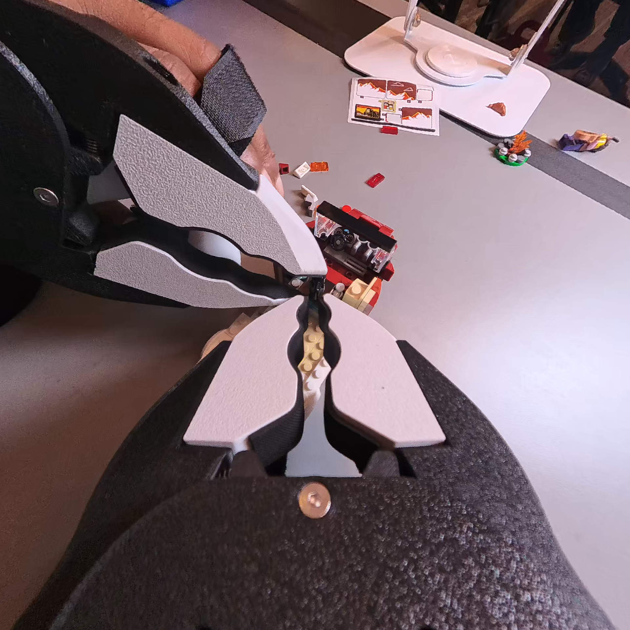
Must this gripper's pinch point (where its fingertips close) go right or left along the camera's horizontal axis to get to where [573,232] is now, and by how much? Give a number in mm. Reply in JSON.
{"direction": "right", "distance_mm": 233}

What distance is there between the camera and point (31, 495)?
139 mm

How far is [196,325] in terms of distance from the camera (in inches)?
7.13

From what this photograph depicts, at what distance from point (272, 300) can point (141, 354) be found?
0.101 metres

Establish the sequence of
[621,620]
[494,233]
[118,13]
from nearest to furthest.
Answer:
[118,13] < [621,620] < [494,233]

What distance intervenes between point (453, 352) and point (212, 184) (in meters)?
0.178

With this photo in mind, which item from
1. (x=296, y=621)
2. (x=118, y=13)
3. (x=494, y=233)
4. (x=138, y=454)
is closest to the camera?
(x=296, y=621)

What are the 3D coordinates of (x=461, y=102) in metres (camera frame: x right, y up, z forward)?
(0.165, 0.240, 0.298)

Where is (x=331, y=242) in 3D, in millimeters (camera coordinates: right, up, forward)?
(10, 44, 160)

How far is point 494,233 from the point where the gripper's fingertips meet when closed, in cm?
19.2

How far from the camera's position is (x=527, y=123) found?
29.9 cm

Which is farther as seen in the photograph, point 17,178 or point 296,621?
point 17,178

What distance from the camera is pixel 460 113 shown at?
0.290 m

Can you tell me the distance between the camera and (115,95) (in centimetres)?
7.0

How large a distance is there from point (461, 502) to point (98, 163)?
128mm

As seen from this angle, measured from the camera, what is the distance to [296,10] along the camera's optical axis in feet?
1.195

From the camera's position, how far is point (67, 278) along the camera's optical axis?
0.361ft

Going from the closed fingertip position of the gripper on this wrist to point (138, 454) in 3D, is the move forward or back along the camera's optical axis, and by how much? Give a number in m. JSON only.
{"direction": "back", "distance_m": 0.084}

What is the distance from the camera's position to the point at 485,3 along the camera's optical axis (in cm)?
204.4

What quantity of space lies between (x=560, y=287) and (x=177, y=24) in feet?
0.938

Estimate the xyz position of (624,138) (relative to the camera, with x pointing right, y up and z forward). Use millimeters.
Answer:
(351, 199, 299)

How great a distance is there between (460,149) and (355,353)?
294 millimetres

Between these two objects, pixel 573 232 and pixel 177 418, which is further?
pixel 573 232

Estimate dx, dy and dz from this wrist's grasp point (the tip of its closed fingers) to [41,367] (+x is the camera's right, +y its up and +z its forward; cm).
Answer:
(-16.8, -4.1, 1.9)

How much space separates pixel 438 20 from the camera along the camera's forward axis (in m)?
0.379

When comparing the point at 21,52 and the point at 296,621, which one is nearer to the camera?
the point at 296,621

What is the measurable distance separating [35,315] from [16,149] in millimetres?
154
